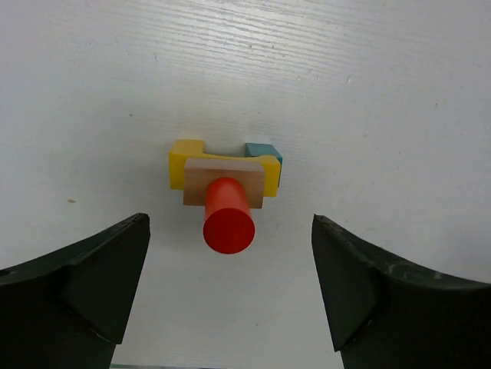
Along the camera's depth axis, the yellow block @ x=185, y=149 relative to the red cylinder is farther.
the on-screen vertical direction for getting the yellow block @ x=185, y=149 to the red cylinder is down
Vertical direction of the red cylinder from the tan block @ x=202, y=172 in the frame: down
